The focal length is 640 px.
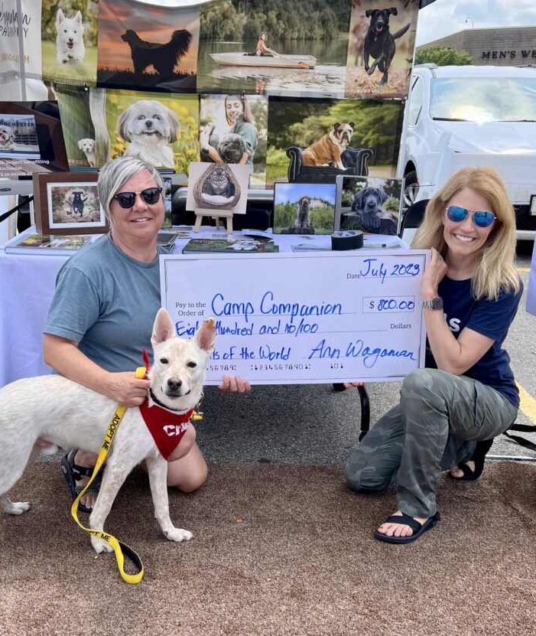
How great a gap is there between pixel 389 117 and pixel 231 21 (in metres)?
1.46

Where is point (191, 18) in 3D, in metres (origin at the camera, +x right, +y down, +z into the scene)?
(-0.60, -2.35, 5.02)

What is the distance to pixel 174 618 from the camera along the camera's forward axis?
215cm

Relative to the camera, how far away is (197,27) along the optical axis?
5.04 metres

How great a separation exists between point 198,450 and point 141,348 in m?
0.66

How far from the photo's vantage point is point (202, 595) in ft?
7.48

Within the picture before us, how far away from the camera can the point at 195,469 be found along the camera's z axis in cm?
292

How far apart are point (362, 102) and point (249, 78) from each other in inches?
35.8

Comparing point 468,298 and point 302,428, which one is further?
point 302,428

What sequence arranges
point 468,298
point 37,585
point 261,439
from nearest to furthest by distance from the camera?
point 37,585 → point 468,298 → point 261,439

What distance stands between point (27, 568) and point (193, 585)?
631 mm

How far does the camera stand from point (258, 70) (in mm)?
5083

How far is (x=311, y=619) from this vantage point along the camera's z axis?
218 cm

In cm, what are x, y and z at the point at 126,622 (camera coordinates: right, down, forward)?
(-47, 102, 212)

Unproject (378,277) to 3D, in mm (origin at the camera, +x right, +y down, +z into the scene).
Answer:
(498, -184, 2917)

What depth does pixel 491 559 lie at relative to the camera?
256cm

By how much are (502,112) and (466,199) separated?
5.86 m

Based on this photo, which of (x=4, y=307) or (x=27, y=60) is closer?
(x=4, y=307)

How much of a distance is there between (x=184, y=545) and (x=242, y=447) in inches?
38.5

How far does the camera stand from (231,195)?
12.9 feet

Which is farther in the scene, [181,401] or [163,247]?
[163,247]

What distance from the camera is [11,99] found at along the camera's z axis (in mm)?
4890

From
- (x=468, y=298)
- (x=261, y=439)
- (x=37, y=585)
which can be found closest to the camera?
(x=37, y=585)
